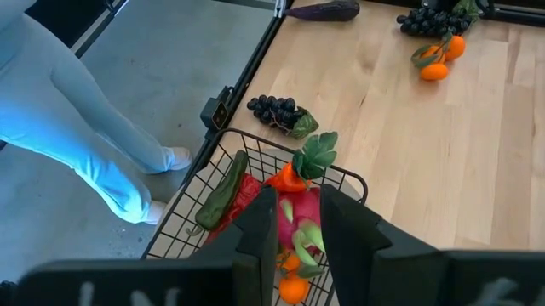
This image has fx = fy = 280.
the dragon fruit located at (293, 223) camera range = 1.1 ft
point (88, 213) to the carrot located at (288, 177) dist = 4.7 ft
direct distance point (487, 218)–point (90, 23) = 8.6 ft
